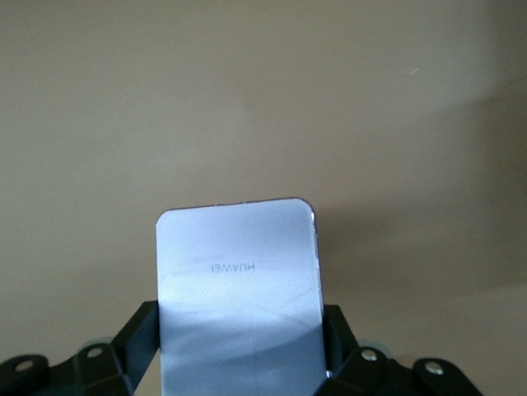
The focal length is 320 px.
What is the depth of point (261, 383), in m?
0.130
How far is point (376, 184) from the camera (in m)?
0.356
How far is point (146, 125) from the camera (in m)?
0.350
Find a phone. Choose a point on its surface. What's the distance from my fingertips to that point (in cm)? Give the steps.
Where the fingertips would meet: at (244, 315), depth ~ 16.4 cm
Phone: at (240, 292), depth ~ 14.1 cm
Forward = object depth - fingertip depth = 14.1 - 16.4 = -2.3 cm
Right of the fingertips ~ 0.0 cm
Down from the fingertips ~ -1.9 cm
Straight-line distance = sqrt(forward**2 + right**2 + down**2) = sqrt((-2.3)**2 + 0.0**2 + (-1.9)**2) = 3.0 cm
